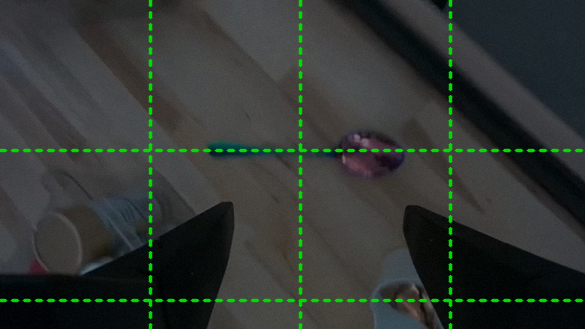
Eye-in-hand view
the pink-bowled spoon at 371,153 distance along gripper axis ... 157 mm
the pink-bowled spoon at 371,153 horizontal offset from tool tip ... 60 mm right
